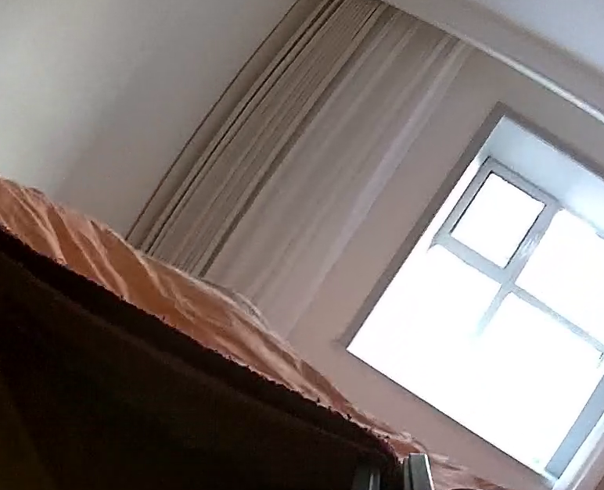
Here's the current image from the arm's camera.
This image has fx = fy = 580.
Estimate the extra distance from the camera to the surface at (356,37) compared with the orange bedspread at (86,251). approximately 2.45 m
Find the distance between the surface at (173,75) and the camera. approximately 2.88 m
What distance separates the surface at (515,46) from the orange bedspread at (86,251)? approximately 2.79 m
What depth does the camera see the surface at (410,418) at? approximately 2.84 m
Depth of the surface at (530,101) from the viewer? approximately 3.13 m
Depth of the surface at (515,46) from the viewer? approximately 2.95 m
